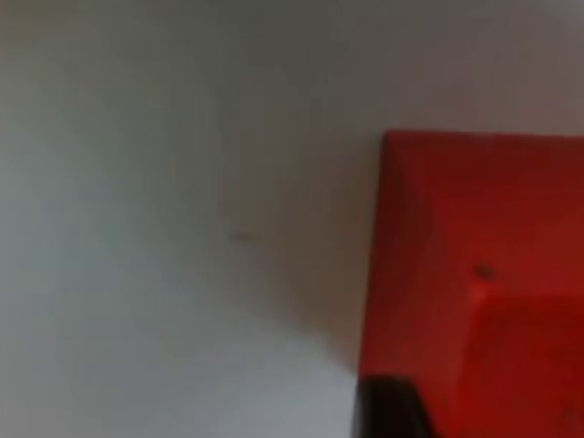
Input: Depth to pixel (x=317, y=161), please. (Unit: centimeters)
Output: The camera is 13.7 cm from pixel (x=317, y=161).
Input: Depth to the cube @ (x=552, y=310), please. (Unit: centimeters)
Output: The camera is 9.3 cm from the cube @ (x=552, y=310).
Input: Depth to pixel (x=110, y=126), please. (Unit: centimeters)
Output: The camera is 13.1 cm from pixel (x=110, y=126).
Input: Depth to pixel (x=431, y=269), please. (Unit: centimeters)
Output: The camera is 10.9 cm from pixel (x=431, y=269).
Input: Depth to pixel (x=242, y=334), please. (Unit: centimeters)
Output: The camera is 14.9 cm from pixel (x=242, y=334).
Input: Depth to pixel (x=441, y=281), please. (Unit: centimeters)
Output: The camera is 10.5 cm from pixel (x=441, y=281).
